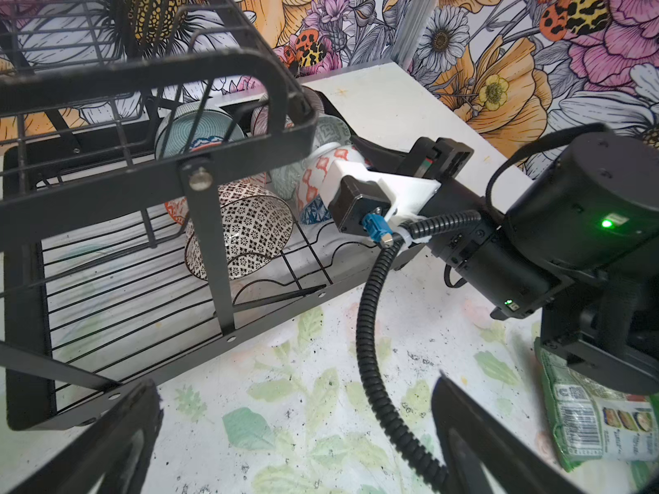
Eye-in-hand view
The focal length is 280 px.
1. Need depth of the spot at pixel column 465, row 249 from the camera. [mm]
237 millimetres
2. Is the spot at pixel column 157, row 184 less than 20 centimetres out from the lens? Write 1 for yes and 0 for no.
1
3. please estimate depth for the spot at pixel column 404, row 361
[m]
0.335 metres
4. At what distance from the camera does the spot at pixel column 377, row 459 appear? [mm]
281 millimetres
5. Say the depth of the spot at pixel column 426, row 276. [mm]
399 millimetres
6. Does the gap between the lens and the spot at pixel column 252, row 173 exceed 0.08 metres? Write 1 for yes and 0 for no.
1
